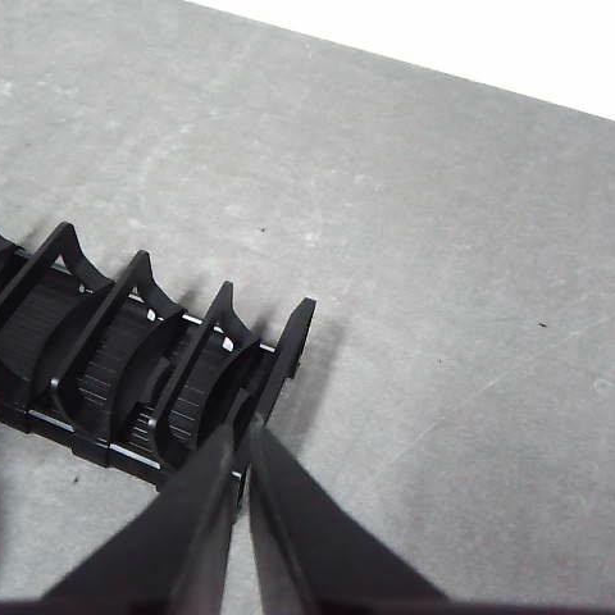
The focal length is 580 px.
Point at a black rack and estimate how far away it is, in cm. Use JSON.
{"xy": [85, 359], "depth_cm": 32.0}
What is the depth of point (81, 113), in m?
0.542
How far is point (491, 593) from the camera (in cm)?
32.7
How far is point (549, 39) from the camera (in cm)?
55.7
